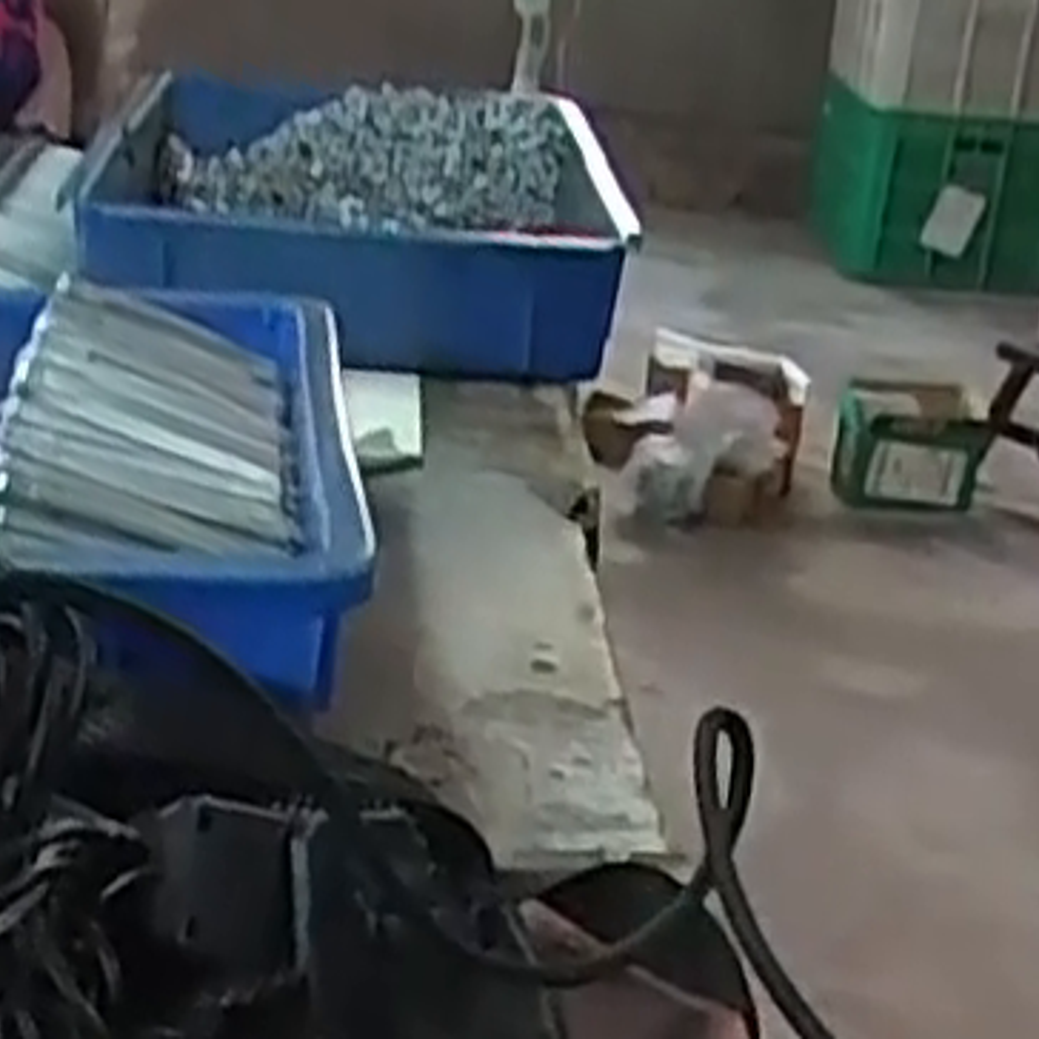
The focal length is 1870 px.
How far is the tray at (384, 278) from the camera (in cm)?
103.2
